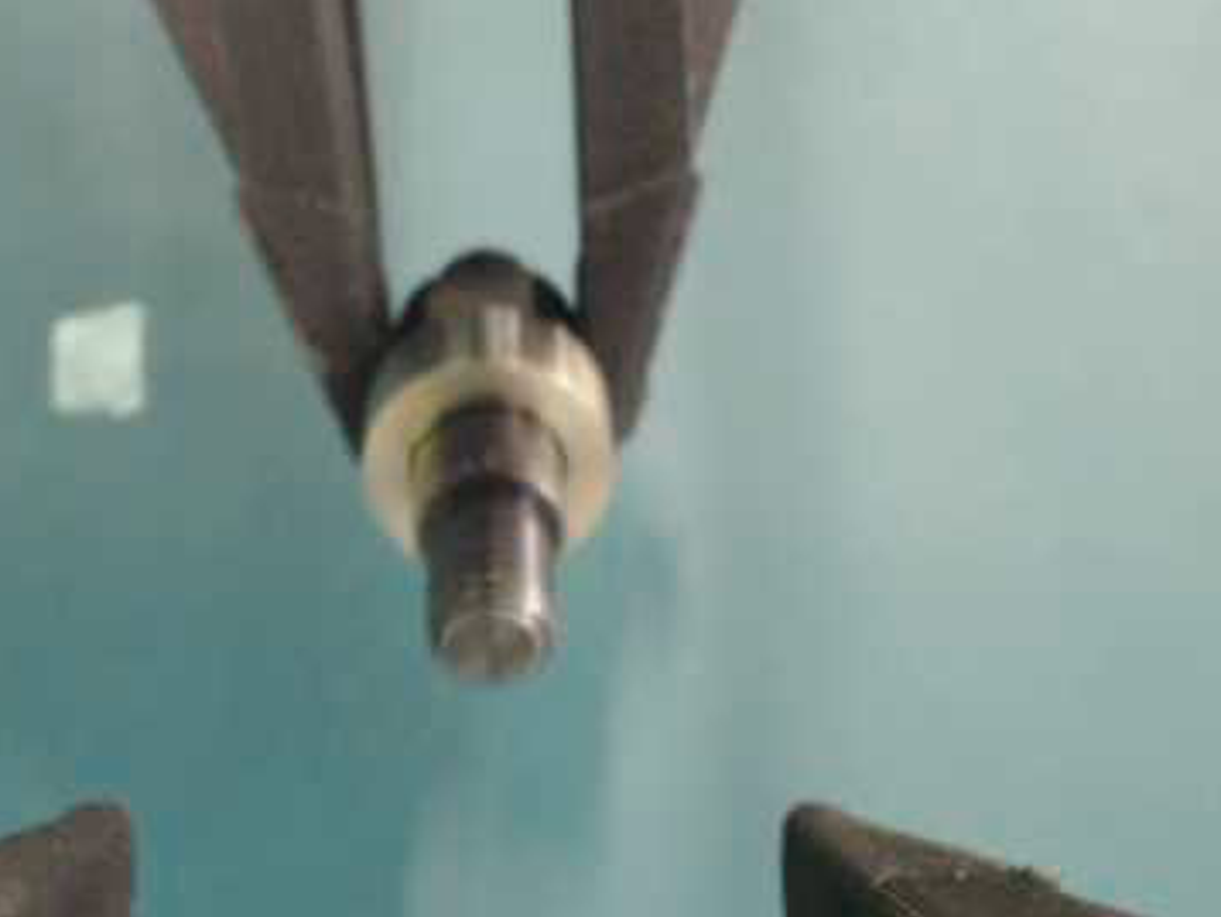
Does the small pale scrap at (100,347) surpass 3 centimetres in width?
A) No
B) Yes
A
